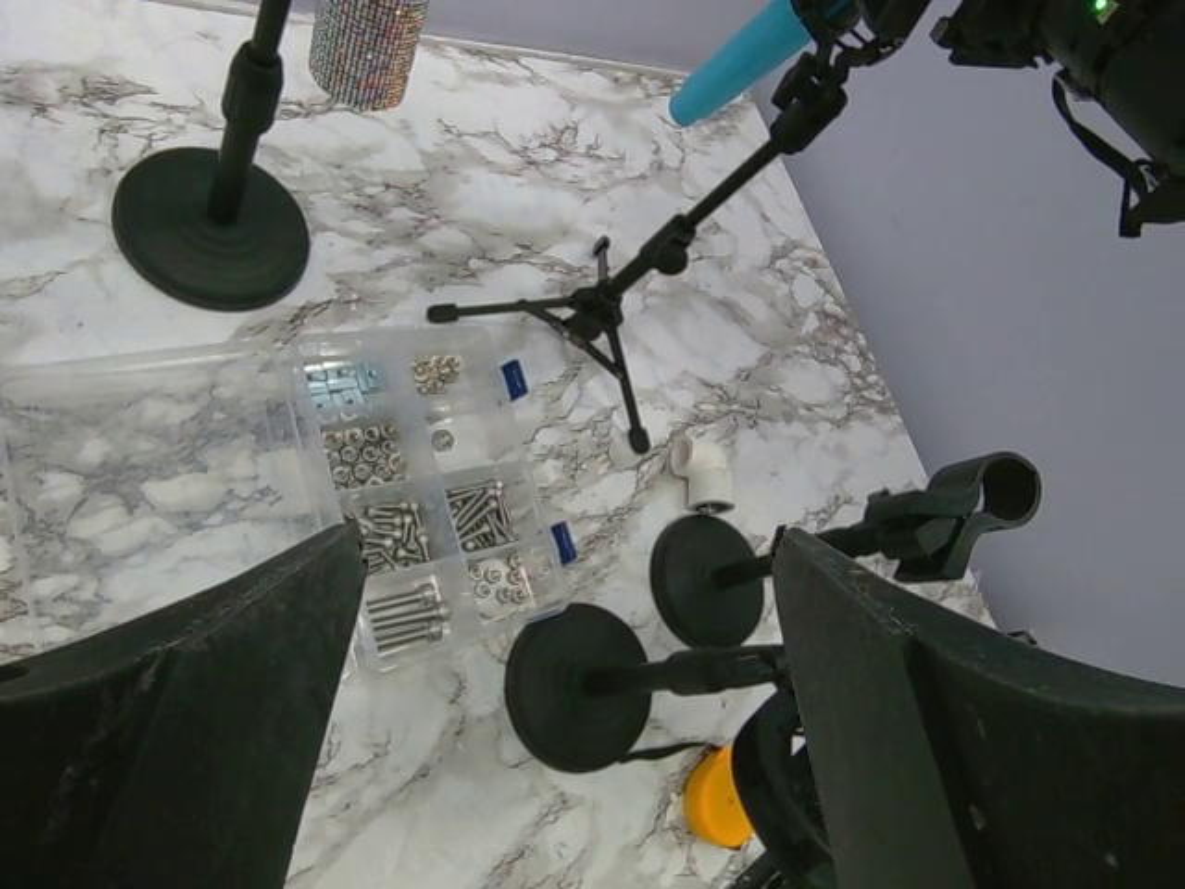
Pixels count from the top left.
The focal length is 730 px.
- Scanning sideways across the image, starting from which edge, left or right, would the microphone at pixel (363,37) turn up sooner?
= left
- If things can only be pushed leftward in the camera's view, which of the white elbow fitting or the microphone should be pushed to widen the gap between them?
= the microphone
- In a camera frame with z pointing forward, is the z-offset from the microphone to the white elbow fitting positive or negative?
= positive
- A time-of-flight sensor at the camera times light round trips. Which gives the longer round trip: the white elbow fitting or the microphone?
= the white elbow fitting
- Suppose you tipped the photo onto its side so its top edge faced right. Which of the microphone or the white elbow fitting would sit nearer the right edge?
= the microphone
